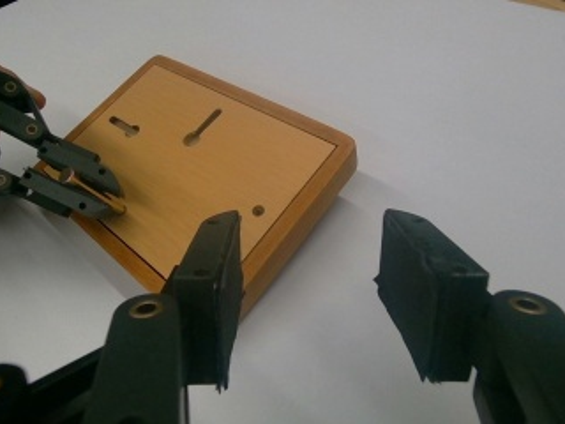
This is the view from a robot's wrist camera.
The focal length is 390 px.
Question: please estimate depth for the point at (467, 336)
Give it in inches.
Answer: 2.9

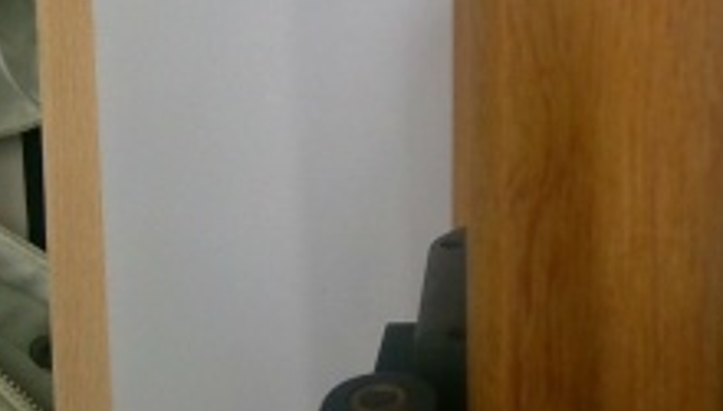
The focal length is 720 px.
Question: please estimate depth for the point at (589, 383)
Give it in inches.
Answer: 2.5

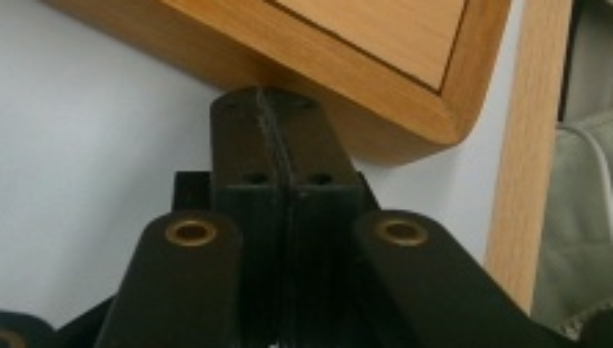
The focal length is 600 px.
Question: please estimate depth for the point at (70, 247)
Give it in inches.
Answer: 3.7

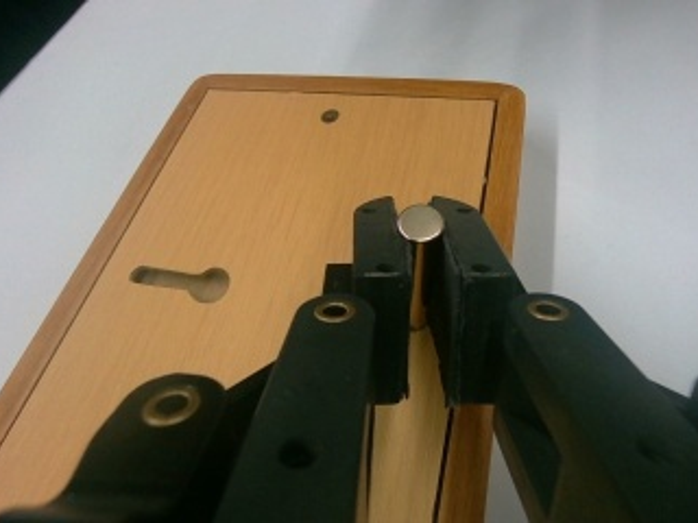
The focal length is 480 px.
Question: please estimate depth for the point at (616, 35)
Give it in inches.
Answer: 6.9

